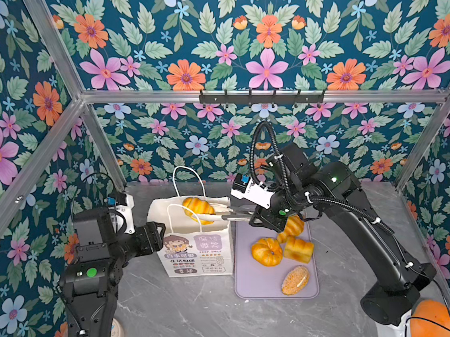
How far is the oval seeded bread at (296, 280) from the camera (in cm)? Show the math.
Edge pixels: (288, 295), (303, 266)
Physical size ~ 10.2 cm
Size in pixels = sqrt((303 - 288)**2 + (295 - 266)**2) = 33 px
Focal length ~ 290 px
Distance from the camera = focal length * physical size / size in pixels = 290 * 10.2 / 33 = 89.6 cm
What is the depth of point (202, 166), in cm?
120.4
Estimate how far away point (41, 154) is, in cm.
76.4
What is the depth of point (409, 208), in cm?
120.7
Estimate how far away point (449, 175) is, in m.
0.98
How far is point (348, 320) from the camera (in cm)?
87.7
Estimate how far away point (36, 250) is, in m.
0.80
